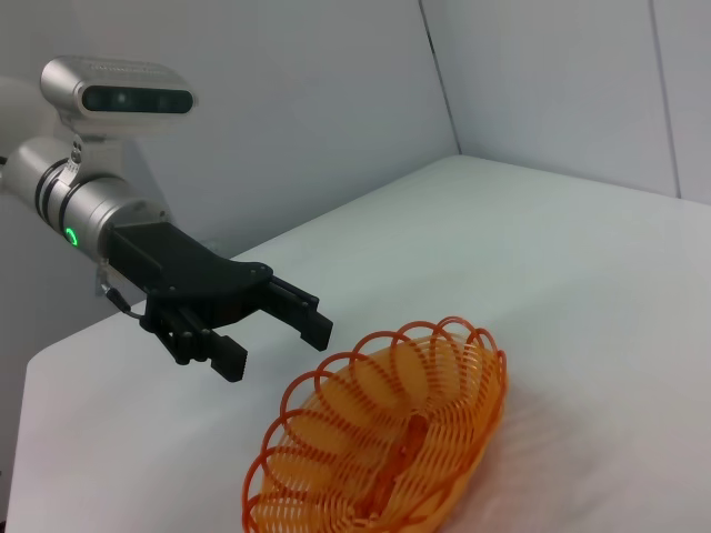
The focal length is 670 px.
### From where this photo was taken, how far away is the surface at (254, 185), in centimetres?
87.6

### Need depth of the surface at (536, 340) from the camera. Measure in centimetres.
46.3

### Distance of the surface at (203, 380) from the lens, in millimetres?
576

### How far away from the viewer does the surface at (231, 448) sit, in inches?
18.6

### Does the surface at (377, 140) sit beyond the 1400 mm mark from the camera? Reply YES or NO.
NO

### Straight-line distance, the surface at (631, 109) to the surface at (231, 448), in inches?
17.4

